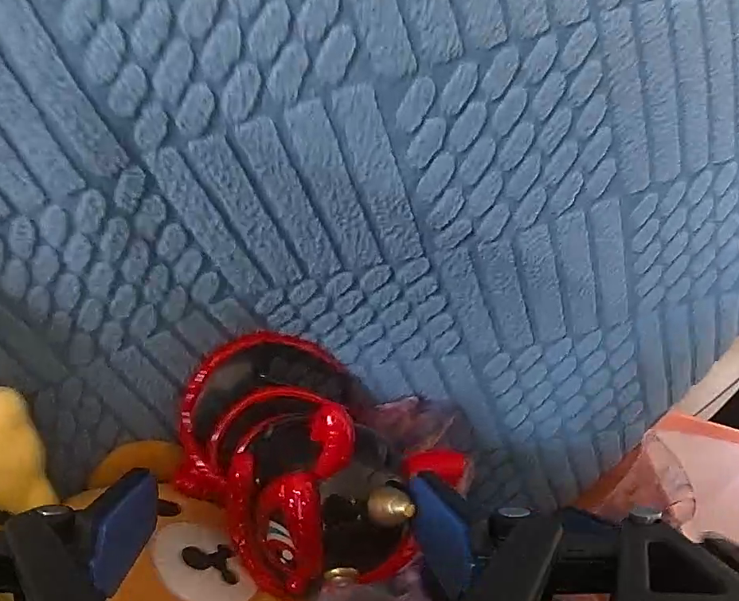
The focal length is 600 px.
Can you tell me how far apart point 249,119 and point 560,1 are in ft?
0.279

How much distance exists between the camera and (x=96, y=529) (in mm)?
96

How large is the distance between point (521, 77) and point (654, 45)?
0.044 metres

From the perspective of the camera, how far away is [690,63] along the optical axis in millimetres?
150

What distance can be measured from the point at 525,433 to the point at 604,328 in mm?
61

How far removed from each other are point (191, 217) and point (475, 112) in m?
0.080

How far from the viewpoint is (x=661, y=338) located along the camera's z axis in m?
0.223

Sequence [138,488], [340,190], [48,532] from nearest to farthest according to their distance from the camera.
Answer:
1. [48,532]
2. [138,488]
3. [340,190]

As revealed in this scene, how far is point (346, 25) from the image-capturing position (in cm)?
13.0

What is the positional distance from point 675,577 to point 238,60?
0.137 m

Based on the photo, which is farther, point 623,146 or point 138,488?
point 623,146

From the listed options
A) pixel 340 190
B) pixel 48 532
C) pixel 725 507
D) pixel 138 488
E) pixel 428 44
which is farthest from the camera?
pixel 725 507

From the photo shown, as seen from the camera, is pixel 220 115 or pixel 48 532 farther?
pixel 220 115

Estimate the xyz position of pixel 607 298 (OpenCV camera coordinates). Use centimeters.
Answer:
(8.7, -0.2, 20.7)

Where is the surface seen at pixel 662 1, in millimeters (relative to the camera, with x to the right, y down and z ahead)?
(84, -83, 138)

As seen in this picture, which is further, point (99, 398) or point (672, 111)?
point (99, 398)

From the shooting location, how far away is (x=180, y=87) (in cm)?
13.0

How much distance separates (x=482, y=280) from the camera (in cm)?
19.4

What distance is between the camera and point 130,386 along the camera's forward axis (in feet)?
0.633

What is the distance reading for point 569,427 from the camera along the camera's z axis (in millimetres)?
250

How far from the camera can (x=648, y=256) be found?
196 millimetres

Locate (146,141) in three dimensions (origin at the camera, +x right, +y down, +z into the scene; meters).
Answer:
(-0.053, -0.040, 0.137)

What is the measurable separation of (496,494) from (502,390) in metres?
0.065
